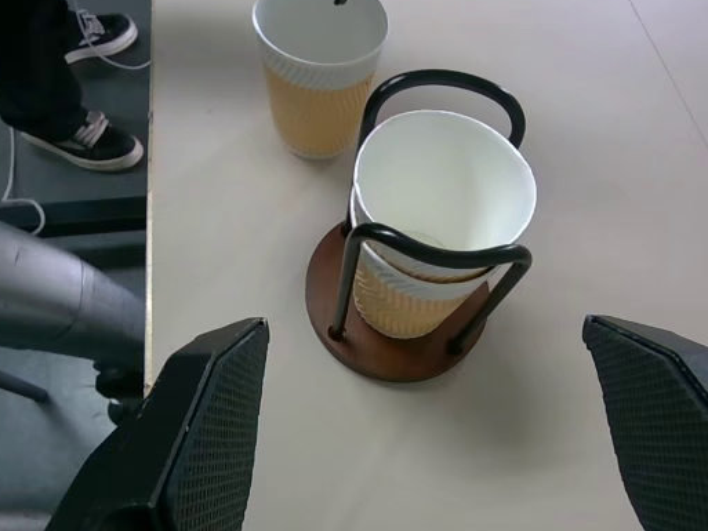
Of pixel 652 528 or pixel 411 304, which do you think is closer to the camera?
pixel 652 528

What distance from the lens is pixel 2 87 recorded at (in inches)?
41.28

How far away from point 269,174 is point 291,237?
0.160 ft

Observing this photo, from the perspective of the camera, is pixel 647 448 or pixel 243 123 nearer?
pixel 647 448

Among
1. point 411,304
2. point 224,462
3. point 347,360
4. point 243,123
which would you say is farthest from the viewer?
point 243,123

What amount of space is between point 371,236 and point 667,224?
0.270m

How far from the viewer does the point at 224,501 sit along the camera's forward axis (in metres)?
0.075

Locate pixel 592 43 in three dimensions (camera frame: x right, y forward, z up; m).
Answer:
(0.198, 0.448, 0.185)

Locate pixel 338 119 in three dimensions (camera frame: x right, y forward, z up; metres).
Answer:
(-0.009, 0.324, 0.086)

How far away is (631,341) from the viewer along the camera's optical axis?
0.086 meters

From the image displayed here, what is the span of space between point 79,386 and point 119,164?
0.485 m

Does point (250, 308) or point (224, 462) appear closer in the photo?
point (224, 462)

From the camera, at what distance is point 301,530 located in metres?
0.259

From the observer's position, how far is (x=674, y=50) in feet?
1.502

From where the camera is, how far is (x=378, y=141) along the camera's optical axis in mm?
232

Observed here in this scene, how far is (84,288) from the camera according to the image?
0.511 m

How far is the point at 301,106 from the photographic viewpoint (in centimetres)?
31.4

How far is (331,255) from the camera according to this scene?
0.320m

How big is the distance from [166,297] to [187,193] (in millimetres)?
70

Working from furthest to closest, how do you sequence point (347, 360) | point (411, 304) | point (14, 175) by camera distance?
1. point (14, 175)
2. point (347, 360)
3. point (411, 304)

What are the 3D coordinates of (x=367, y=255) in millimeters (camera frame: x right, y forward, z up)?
(6, 224, 4)

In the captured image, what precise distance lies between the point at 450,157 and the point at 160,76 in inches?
9.13

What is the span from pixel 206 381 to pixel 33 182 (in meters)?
1.303
